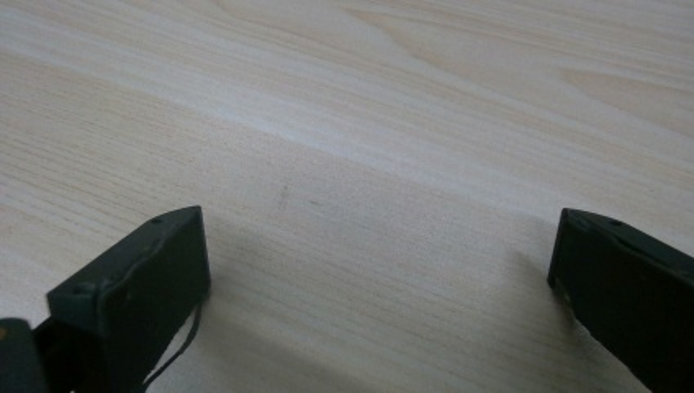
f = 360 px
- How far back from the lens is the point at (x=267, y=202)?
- 0.113 metres
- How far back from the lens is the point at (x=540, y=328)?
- 0.097 metres
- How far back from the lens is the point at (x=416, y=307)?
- 0.099 metres
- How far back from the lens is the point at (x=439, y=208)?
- 0.112 metres
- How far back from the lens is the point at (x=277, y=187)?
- 0.116 metres
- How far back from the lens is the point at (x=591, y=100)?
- 0.131 metres
